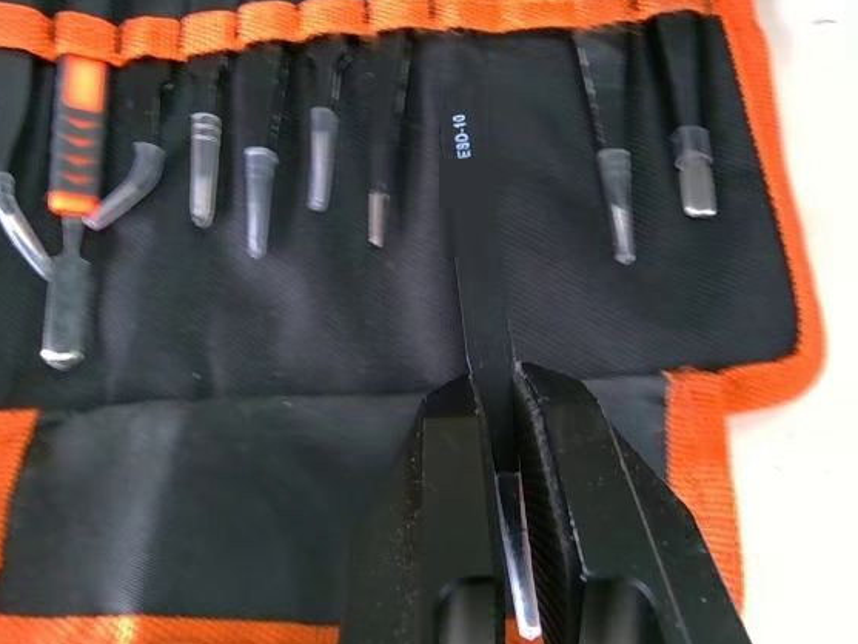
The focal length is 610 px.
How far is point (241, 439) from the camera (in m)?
0.119
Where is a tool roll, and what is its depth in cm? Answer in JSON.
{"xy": [388, 181], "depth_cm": 13.4}
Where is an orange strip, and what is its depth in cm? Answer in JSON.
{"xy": [150, 37], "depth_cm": 14.1}
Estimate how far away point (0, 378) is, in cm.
12.4
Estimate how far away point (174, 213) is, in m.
0.136
